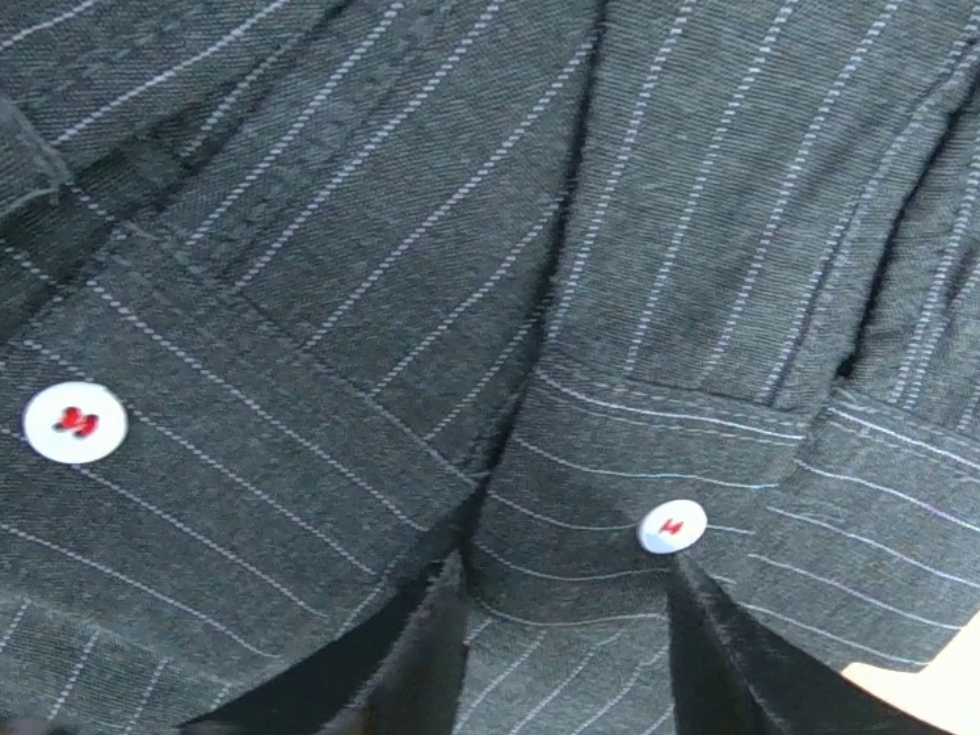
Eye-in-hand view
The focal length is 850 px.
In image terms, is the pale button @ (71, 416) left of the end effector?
yes
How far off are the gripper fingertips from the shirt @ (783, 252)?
The straight-line distance between the gripper tips and the shirt @ (783, 252) is 65 millimeters.
